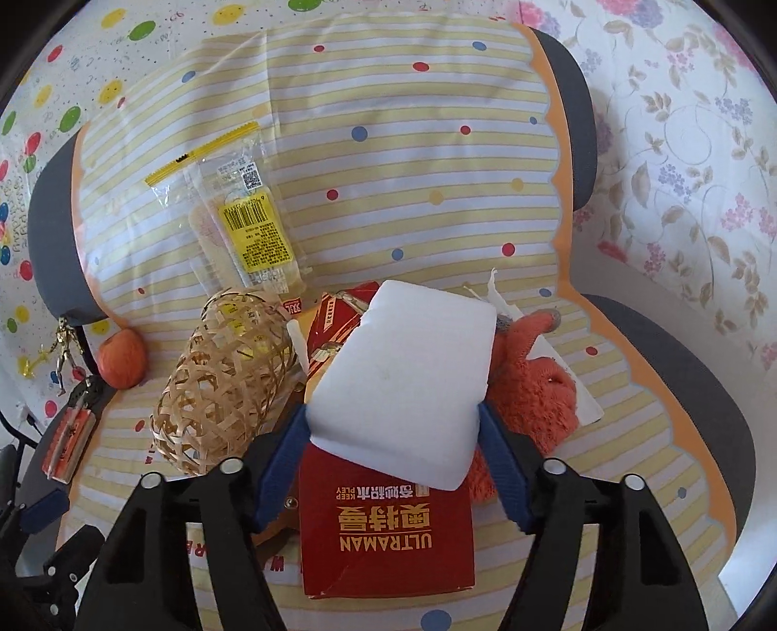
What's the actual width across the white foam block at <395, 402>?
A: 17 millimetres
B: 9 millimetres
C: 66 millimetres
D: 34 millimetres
C: 66 millimetres

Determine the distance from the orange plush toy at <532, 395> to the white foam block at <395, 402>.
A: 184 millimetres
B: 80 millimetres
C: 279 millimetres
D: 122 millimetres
B: 80 millimetres

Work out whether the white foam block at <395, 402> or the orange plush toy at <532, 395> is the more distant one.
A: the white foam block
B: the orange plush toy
B: the orange plush toy

